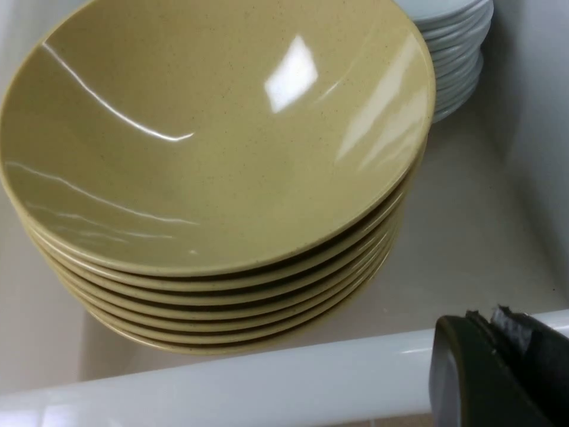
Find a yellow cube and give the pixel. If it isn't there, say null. null
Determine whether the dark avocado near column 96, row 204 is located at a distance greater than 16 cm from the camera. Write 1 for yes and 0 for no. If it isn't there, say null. null
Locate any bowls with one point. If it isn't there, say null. column 217, row 154
